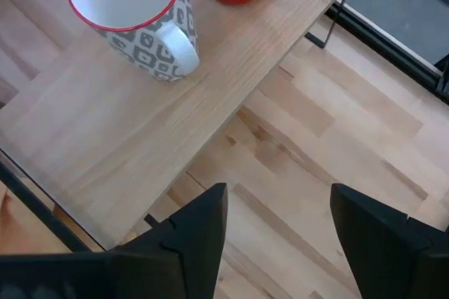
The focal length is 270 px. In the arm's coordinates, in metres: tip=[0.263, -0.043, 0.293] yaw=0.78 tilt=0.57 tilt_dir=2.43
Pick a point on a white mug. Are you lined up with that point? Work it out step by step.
White mug: at (141, 34)
Spot straight below the gripper: (278, 204)
Gap right in the image ≈ -0.102 m
Gap up in the image ≈ 0.119 m
Image right, in the arm's axes = (cos(yaw), sin(yaw)) = (cos(0.78), sin(0.78)) = (0.711, 0.703)
Image up, in the arm's axes = (-sin(yaw), cos(yaw)) = (-0.703, 0.711)
Move = gap right × image right + gap up × image up = -0.102 × (0.711, 0.703) + 0.119 × (-0.703, 0.711) = (-0.156, 0.013) m
New position = tip + move = (0.263, -0.043) + (-0.156, 0.013) = (0.107, -0.030) m
Length of the move = √((-0.156)² + 0.013²) = 0.157 m
Lined up (within 0.02 m)? 0.157 ≥ 0.02, so no
